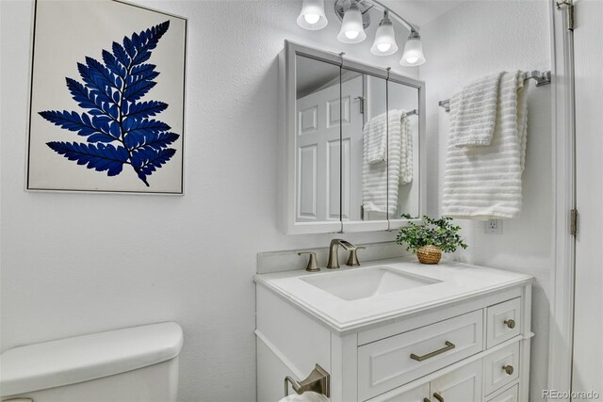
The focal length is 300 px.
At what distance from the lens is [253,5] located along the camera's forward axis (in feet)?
4.23

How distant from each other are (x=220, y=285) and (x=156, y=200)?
414 millimetres

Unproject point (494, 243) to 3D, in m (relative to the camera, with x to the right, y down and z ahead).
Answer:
(0.91, 0.20, 1.42)

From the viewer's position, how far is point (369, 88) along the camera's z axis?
1.48 meters

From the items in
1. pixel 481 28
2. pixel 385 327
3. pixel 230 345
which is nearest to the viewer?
pixel 385 327

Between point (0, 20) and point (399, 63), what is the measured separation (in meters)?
1.65

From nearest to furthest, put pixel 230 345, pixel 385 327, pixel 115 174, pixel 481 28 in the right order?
pixel 385 327 < pixel 115 174 < pixel 230 345 < pixel 481 28

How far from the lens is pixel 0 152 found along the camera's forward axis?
2.96 ft

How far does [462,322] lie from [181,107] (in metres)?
1.25

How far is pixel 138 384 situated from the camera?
0.88 meters

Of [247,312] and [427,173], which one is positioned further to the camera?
[427,173]

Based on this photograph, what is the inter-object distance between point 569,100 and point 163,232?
5.36 feet

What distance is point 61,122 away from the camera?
96cm

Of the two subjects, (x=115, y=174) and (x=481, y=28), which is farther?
(x=481, y=28)

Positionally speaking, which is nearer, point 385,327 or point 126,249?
point 385,327

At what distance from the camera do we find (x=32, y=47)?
936 millimetres

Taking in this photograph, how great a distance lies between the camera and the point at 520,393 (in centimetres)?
122

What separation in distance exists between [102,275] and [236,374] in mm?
647

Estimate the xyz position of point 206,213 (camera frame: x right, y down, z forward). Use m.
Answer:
(-0.37, 0.05, 1.18)

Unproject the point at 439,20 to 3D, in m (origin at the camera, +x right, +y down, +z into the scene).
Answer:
(0.77, -1.01, 1.67)

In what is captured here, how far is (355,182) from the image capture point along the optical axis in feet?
4.68

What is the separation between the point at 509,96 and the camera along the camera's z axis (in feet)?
4.10

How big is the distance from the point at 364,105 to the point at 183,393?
1434mm
